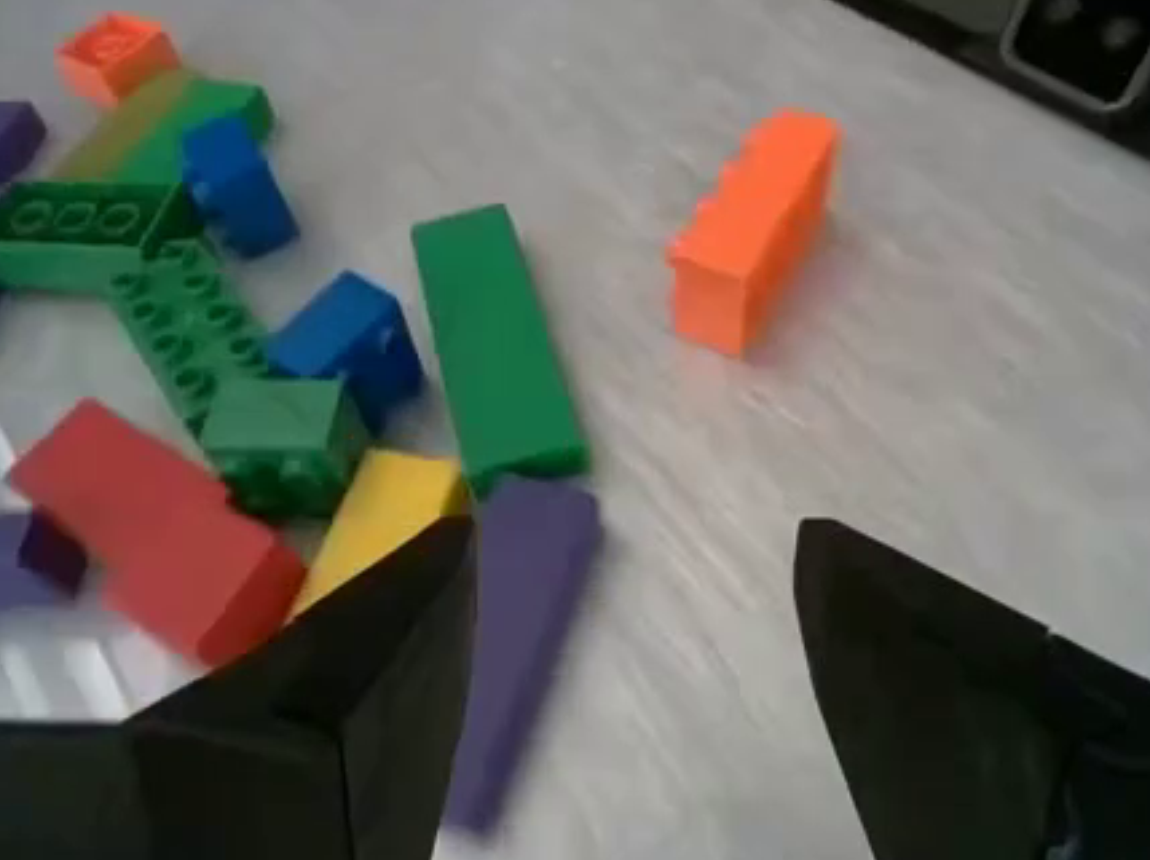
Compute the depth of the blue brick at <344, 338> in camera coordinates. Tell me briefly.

The blue brick at <344, 338> sits about 21.6 cm away.

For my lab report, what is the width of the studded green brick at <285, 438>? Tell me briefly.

roughly 3.8 cm

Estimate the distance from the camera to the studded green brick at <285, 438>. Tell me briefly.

Estimated at 19.9 cm.

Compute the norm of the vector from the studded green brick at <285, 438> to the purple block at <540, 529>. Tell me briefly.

Just about 6.2 cm.

